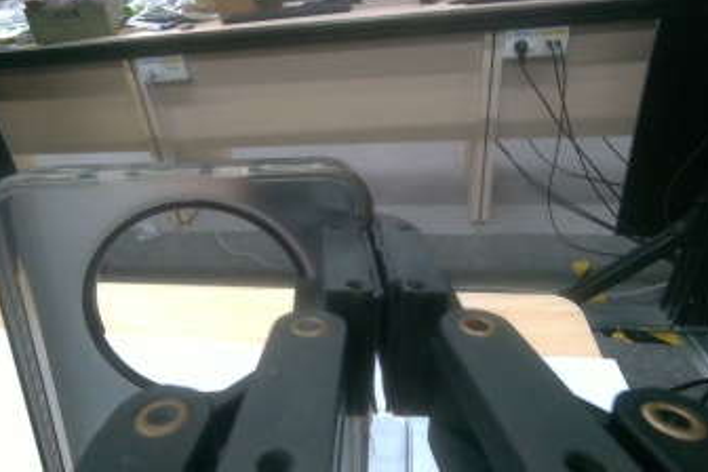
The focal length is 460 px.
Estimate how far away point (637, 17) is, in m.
1.06
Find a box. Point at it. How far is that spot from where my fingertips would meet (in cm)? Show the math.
Where the fingertips would meet: pixel (360, 246), depth ≈ 11.2 cm
Box: pixel (83, 20), depth ≈ 153.7 cm
Forward = object depth - fingertip depth = 153.7 - 11.2 = 142.5 cm
Right of the fingertips ≈ -82.3 cm
Down from the fingertips ≈ -68.1 cm
Distance = sqrt(forward^2 + right^2 + down^2) = sqrt(142.5^2 + (-82.3)^2 + (-68.1)^2) = 178.1 cm
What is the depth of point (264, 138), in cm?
169.5
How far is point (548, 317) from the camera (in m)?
0.40
